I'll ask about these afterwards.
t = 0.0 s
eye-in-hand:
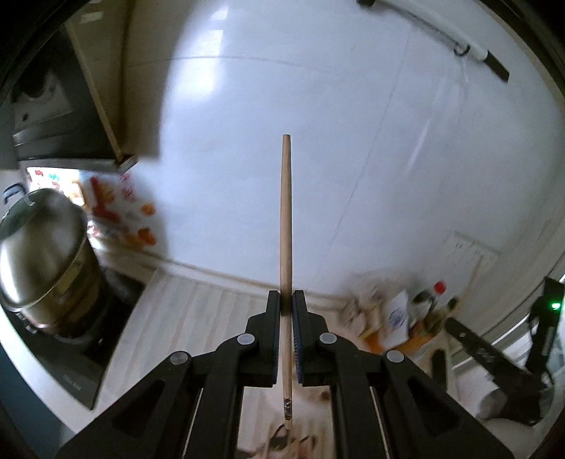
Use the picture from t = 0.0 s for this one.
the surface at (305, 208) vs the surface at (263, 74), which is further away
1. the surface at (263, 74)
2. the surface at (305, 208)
2
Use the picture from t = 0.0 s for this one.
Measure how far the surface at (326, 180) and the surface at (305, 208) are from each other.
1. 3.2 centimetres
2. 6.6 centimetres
2
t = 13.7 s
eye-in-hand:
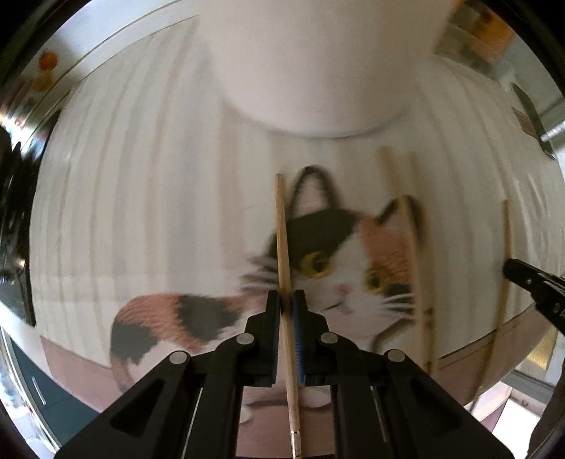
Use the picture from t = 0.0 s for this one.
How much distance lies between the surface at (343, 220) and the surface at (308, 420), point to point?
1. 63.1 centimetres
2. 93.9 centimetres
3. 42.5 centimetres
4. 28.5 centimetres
3
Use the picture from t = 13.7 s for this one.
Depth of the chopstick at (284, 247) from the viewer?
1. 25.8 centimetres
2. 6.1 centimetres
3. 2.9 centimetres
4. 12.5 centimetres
4
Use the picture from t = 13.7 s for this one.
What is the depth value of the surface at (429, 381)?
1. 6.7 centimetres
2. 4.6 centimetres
2
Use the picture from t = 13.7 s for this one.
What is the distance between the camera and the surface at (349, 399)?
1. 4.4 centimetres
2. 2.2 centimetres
1
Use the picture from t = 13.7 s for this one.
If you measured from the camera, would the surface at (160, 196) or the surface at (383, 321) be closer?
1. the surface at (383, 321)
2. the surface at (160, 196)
1
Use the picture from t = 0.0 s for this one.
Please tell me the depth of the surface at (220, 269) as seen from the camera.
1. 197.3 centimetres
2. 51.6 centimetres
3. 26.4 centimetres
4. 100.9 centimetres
2
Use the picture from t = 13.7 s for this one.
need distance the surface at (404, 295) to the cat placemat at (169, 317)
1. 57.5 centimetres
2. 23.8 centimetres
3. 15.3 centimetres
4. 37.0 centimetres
3
